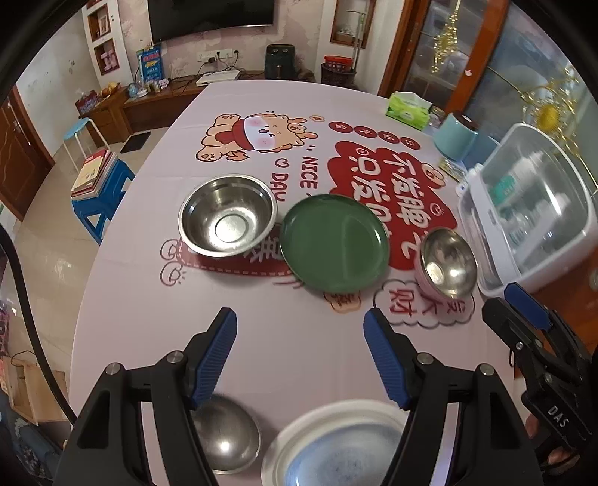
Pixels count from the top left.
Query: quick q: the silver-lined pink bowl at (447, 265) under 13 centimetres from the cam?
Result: No
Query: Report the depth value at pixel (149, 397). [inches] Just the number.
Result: 2.4
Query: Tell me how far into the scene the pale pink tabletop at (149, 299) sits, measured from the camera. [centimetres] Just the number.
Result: 30.5
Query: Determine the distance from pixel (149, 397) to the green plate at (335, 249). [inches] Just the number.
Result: 13.0
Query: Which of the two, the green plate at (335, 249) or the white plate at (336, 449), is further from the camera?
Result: green plate
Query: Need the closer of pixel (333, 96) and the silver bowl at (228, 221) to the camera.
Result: silver bowl at (228, 221)
